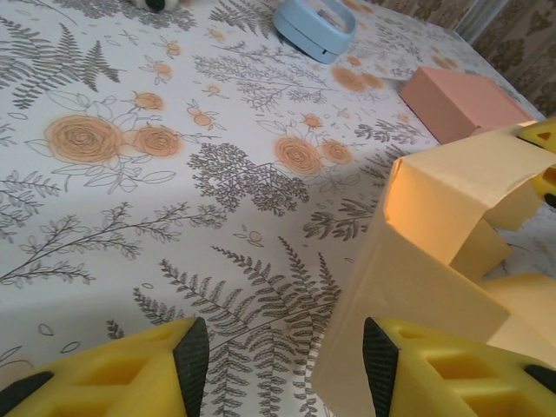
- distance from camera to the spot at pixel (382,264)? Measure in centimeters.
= 10.7
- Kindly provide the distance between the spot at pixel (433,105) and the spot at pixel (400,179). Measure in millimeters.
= 296
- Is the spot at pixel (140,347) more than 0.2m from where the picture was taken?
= no
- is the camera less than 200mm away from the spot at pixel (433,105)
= no
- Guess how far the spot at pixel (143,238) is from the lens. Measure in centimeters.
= 17.7
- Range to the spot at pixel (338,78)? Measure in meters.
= 0.380
